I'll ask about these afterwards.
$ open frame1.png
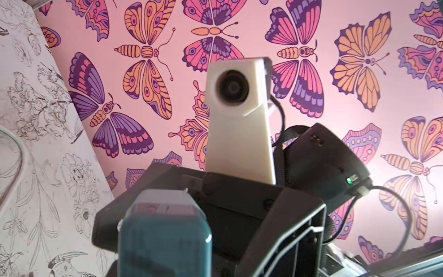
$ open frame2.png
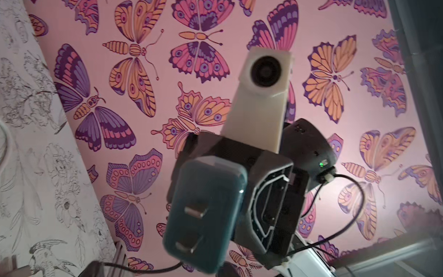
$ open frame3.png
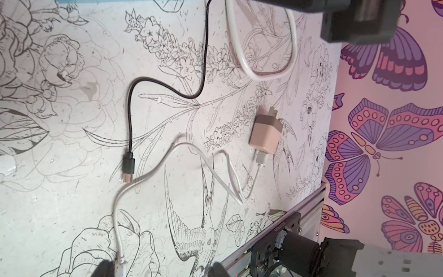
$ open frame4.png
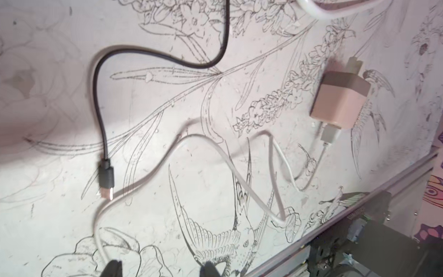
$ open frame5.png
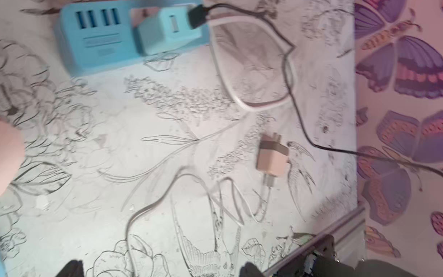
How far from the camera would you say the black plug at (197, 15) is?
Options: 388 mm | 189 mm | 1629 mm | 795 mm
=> 189 mm
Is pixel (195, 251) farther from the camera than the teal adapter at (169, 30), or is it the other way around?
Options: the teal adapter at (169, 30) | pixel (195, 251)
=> pixel (195, 251)
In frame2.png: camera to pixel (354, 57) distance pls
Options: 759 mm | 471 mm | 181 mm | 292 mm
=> 759 mm
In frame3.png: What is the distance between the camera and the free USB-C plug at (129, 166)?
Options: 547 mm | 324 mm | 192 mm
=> 192 mm
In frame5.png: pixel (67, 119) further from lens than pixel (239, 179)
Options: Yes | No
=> No
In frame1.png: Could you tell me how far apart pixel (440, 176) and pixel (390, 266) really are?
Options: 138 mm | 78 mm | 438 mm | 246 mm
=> 246 mm
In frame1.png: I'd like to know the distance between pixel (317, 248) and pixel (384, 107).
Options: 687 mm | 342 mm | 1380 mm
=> 687 mm
